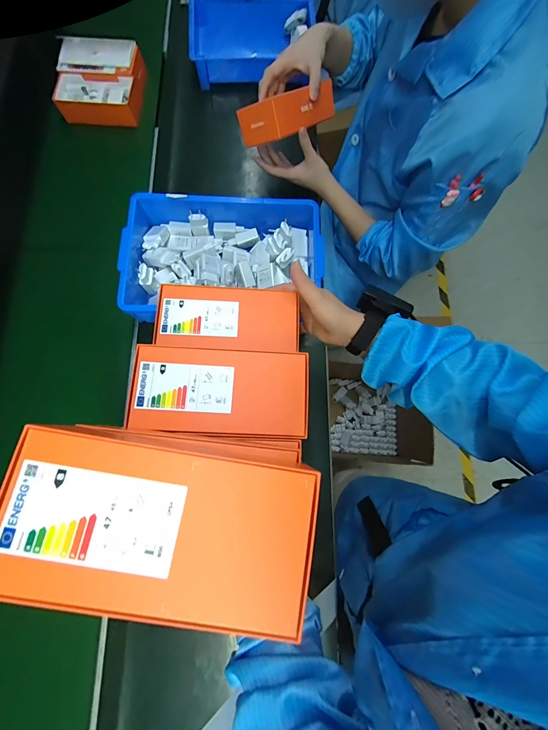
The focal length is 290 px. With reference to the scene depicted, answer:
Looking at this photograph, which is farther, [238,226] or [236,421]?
[238,226]

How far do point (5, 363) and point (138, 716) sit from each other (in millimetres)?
672

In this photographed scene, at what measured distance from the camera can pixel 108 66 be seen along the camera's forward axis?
0.71 m

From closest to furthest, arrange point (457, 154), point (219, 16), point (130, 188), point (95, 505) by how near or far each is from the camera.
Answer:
point (95, 505)
point (457, 154)
point (130, 188)
point (219, 16)

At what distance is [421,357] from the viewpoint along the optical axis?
331 mm

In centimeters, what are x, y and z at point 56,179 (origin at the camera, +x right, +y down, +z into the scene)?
(-51.3, -43.7, 68.5)

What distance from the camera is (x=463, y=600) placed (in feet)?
0.66

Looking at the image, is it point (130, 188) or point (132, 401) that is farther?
point (130, 188)

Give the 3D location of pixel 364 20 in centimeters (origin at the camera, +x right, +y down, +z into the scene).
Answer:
(19.5, -74.2, 62.4)

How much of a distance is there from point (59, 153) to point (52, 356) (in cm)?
51.1

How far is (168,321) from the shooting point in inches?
14.42

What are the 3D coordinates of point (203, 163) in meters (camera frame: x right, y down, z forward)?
(-0.176, -0.505, 0.728)

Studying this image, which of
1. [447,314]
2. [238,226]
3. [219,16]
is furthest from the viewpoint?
[447,314]

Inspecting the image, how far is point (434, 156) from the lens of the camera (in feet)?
1.46

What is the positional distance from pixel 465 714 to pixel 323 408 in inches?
16.82

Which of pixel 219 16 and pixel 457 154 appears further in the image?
pixel 219 16

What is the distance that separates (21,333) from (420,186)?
81.3cm

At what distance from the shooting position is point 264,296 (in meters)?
0.39

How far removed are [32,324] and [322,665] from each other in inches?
28.86

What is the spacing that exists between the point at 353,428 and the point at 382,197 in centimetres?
87.4

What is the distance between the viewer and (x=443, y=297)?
1.44m

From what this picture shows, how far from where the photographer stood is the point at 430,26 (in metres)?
0.46

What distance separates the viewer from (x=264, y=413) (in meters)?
0.30
